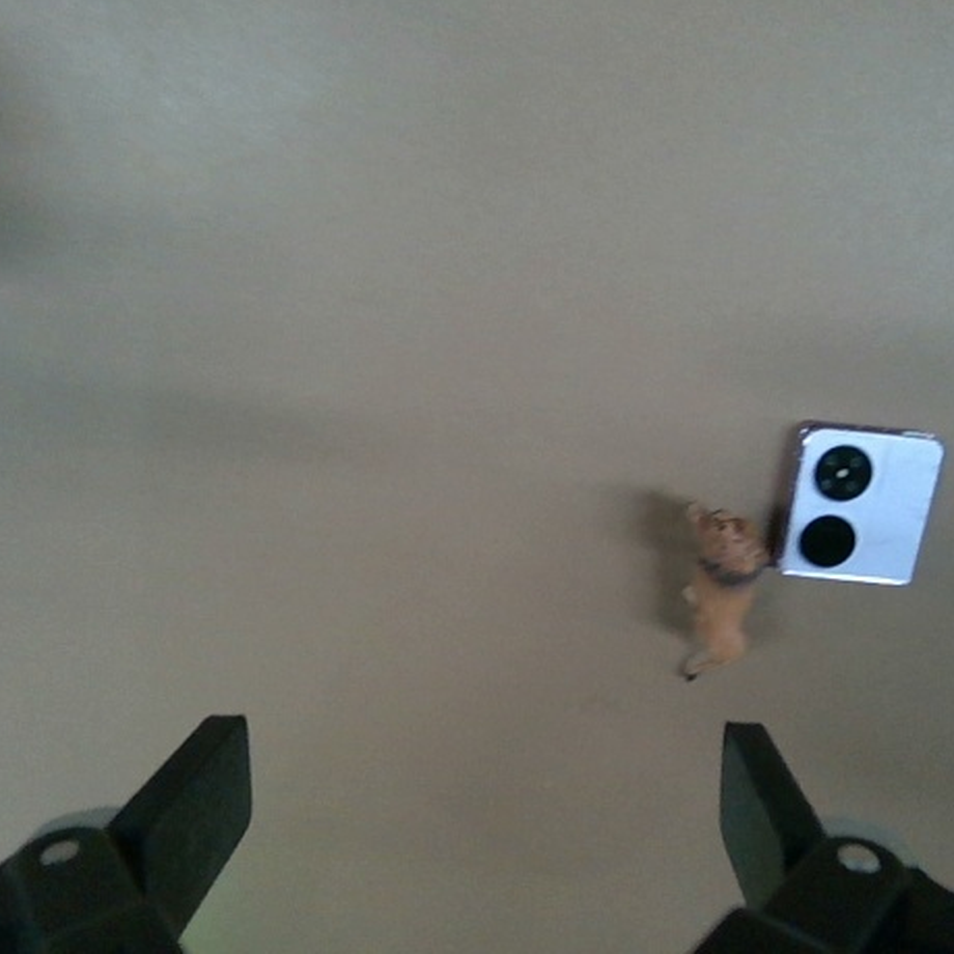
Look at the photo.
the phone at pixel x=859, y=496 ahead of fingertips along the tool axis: 10.5 inches
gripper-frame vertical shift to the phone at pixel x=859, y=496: 0.9 inches up
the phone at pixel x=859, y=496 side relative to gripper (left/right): right
